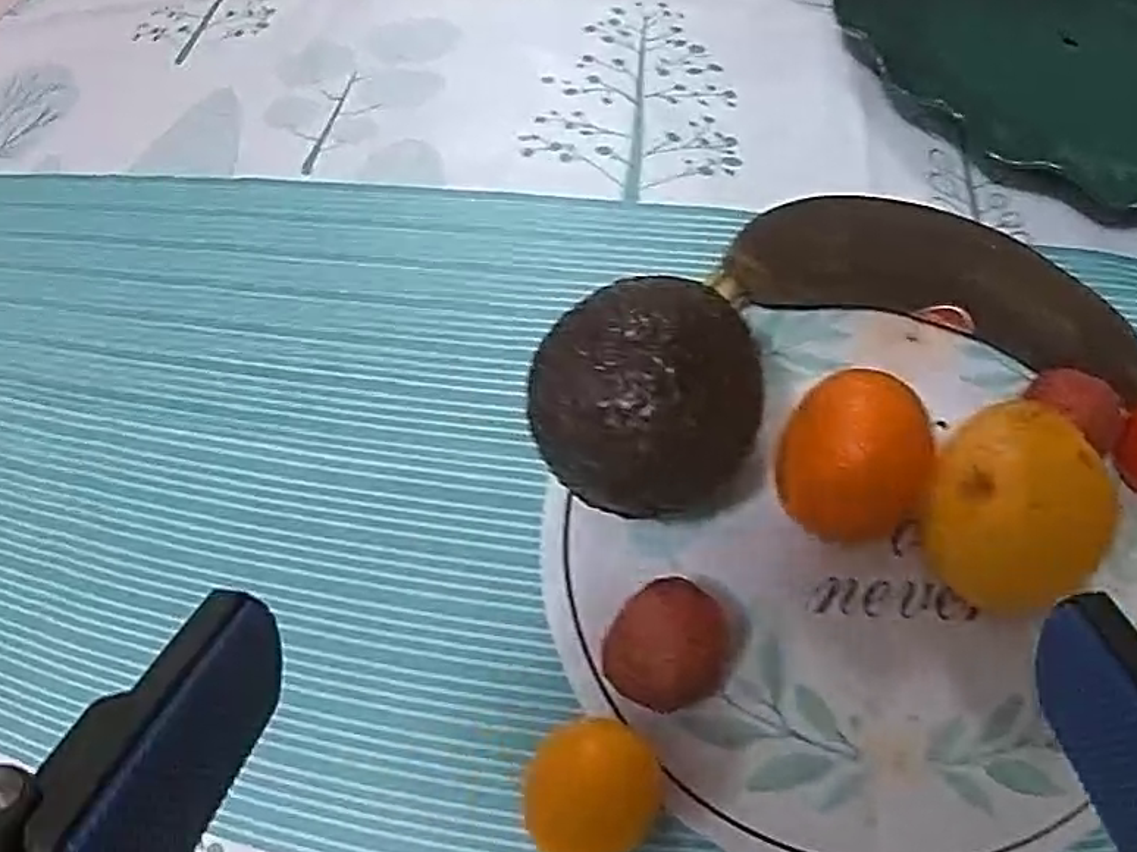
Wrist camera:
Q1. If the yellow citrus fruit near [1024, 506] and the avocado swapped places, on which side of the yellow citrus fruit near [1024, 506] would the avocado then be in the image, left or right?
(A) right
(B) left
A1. A

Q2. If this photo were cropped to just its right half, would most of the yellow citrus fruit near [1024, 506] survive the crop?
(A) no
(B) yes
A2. B

